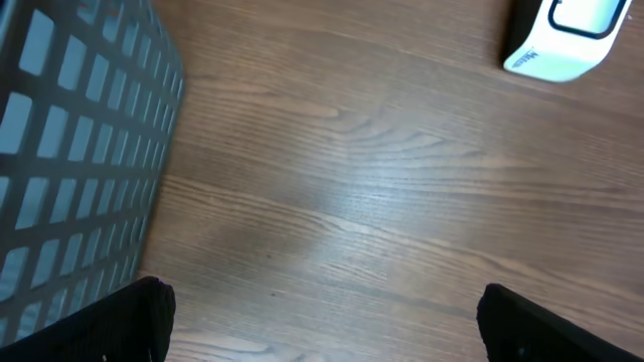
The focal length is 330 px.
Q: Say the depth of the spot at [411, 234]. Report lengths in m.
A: 0.389 m
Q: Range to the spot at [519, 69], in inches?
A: 15.5 in
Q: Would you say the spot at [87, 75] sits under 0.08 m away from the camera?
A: No
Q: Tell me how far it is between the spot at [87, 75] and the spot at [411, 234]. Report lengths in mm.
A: 338 mm
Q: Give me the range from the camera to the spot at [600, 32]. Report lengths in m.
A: 0.341 m
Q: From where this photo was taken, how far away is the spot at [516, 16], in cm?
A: 39.4 cm
